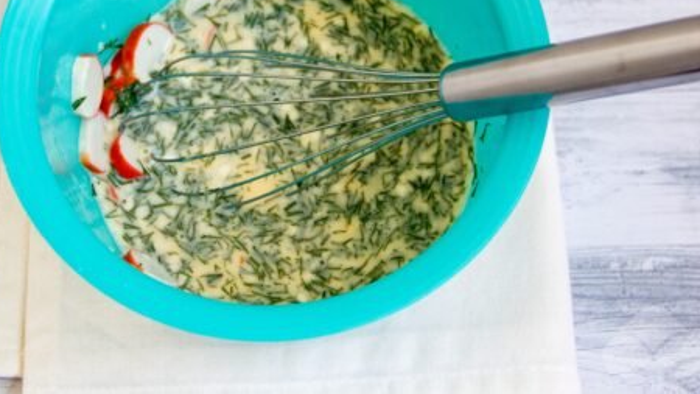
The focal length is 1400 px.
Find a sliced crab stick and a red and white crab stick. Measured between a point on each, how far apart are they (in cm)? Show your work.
Sliced crab stick: at (86, 84), depth ≈ 60.8 cm
Red and white crab stick: at (147, 50), depth ≈ 62.3 cm
Offset in the image plane ≈ 2.9 cm
Depth offset = 62.3 − 60.8 = 1.5 cm
Straight-line distance = √(offset in the image plane² + depth offset²) = √(2.9² + 1.5²) = 3.3 cm
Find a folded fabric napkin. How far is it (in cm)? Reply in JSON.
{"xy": [377, 357], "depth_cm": 58.3}
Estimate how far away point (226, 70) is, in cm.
62.5
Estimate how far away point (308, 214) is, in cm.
59.9
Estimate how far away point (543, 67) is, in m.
0.48
